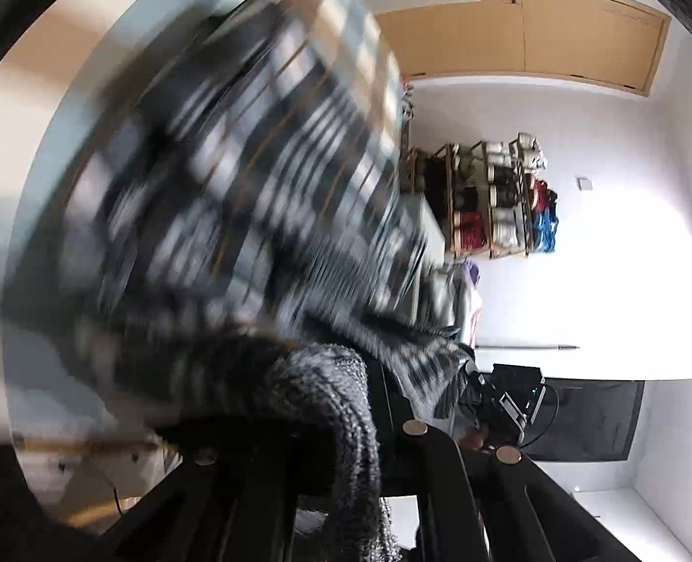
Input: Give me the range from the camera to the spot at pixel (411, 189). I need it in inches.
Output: 66.8 inches
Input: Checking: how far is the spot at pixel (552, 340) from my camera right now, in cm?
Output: 140.5 centimeters
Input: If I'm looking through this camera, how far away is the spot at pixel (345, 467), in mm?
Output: 64 millimeters
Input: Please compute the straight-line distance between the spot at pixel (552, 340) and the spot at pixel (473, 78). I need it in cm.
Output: 193.5 centimeters
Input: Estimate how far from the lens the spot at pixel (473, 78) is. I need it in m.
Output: 1.764 meters
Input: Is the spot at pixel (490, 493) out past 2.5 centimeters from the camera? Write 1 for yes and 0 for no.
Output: 1
